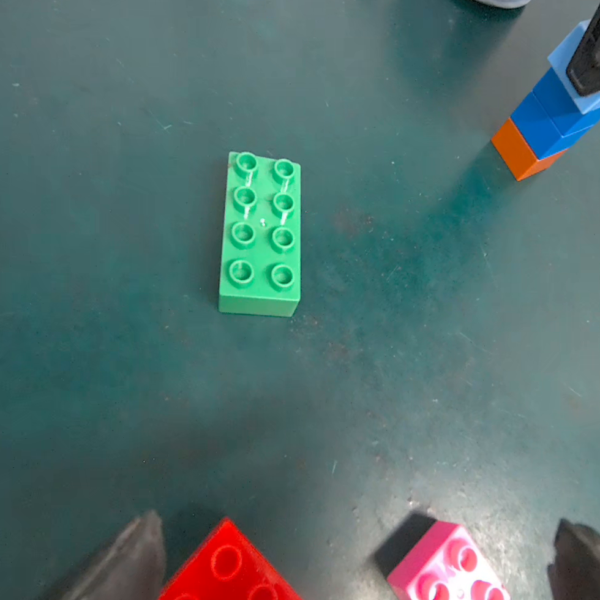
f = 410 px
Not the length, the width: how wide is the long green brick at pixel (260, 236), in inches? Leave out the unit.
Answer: 1.2
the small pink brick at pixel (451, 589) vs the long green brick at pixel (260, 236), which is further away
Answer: long green brick
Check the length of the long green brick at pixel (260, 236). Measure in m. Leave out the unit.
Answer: 0.066
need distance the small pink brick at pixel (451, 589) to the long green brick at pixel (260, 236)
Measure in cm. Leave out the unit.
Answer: 14.3
